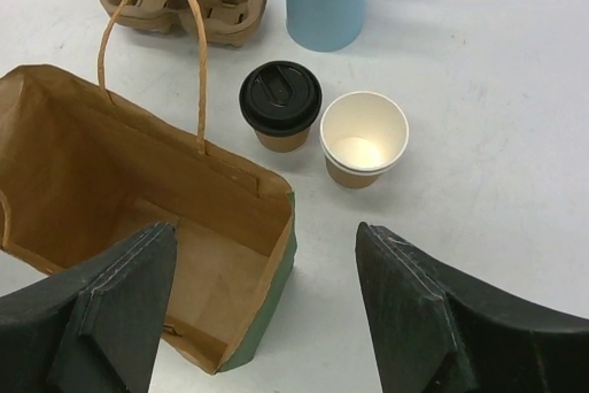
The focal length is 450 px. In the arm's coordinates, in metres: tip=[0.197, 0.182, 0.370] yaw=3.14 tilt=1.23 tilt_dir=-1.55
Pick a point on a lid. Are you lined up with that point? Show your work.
Lid: at (280, 94)
Spot straight below the gripper: (284, 291)
Offset right in the picture: about 0.000 m
Offset up in the picture: about 0.194 m
Picture right, in the arm's axes = (cos(yaw), sin(yaw)) = (cos(3.14), sin(3.14)) = (-1.000, 0.002)
Picture up, in the arm's axes = (-sin(yaw), cos(yaw)) = (-0.002, -1.000)
Move = offset right * picture right + offset up * picture up = 0.000 * (-1.000, 0.002) + 0.194 * (-0.002, -1.000) = (0.000, -0.194) m
Target = tip + move = (0.197, 0.182) + (0.000, -0.194) = (0.197, -0.012) m
Length of the move = sqrt(0.000^2 + (-0.194)^2) = 0.194 m
Lined up (within 0.02 m)? 0.194 >= 0.02, so no
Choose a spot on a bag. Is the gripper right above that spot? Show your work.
Bag: at (88, 169)
Spot straight below the gripper: (284, 291)
Offset right in the picture: about -0.182 m
Offset up in the picture: about 0.105 m
Picture right, in the arm's axes = (cos(yaw), sin(yaw)) = (cos(3.14), sin(3.14)) = (-1.000, 0.002)
Picture up, in the arm's axes = (-sin(yaw), cos(yaw)) = (-0.002, -1.000)
Move = offset right * picture right + offset up * picture up = -0.182 * (-1.000, 0.002) + 0.105 * (-0.002, -1.000) = (0.182, -0.105) m
Target = tip + move = (0.197, 0.182) + (0.182, -0.105) = (0.379, 0.077) m
Length of the move = sqrt(0.182^2 + (-0.105)^2) = 0.210 m
Lined up (within 0.02 m)? 0.210 >= 0.02, so no
